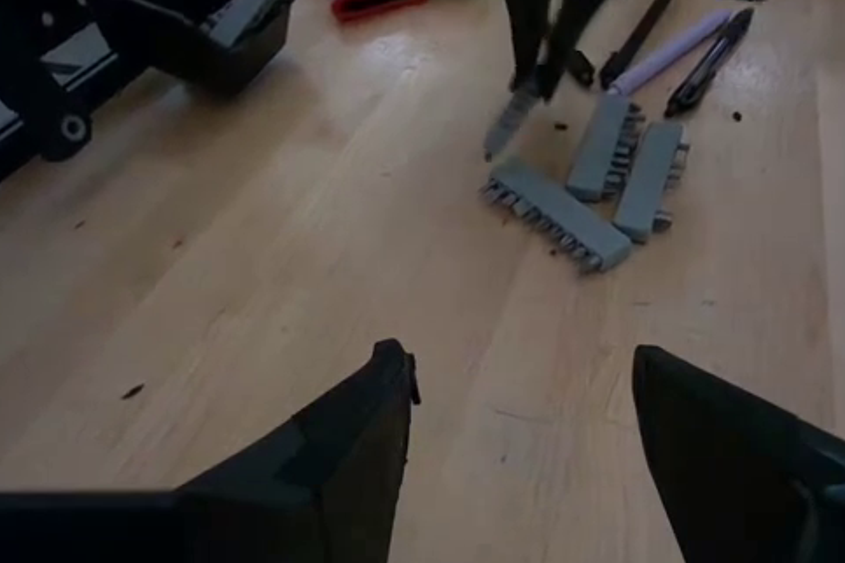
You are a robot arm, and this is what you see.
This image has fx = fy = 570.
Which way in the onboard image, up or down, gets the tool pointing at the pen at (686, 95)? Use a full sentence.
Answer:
In the camera picture, the jaws need to travel toward the pen at (686, 95) by going up.
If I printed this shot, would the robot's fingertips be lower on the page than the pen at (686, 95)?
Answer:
Yes.
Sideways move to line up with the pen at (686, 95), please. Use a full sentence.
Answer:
The side-to-side move that centers the gripper on the pen at (686, 95) is 11.5 centimetres to the right.
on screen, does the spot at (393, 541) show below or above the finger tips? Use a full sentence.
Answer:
In the photo, the spot at (393, 541) is below the finger tips.
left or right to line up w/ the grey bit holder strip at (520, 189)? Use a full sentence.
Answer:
With respect to the fingers, the grey bit holder strip at (520, 189) is located on the right.
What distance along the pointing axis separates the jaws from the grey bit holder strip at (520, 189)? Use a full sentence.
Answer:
The forward offset of the grey bit holder strip at (520, 189) from the gripper's fingertips along the approach axis is 18.7 centimetres.
